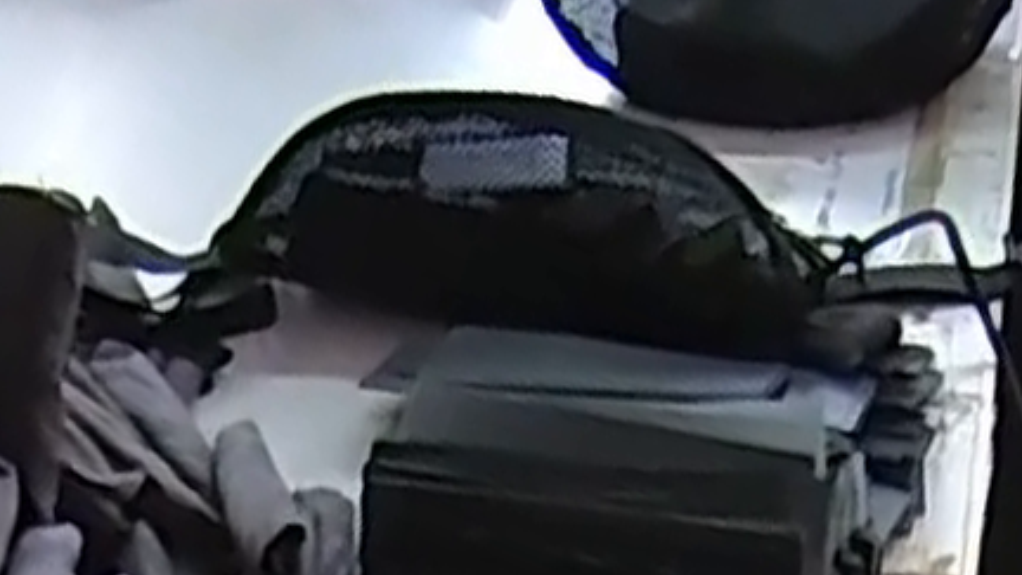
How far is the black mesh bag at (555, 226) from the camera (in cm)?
81.4
